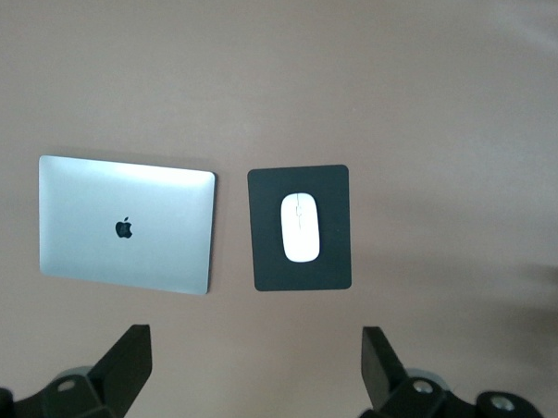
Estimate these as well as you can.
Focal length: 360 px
Next, the distance between the mat located at 267,260 and pixel 273,161. Answer in m.
0.167
Has the mat located at 267,260 got more than 1 meter of space between it and the camera? (yes/no)
No
Which of pixel 545,412 and pixel 422,411 is at the front, depth-wise?
pixel 422,411
What is the distance between the camera and pixel 228,92 in m?
0.575
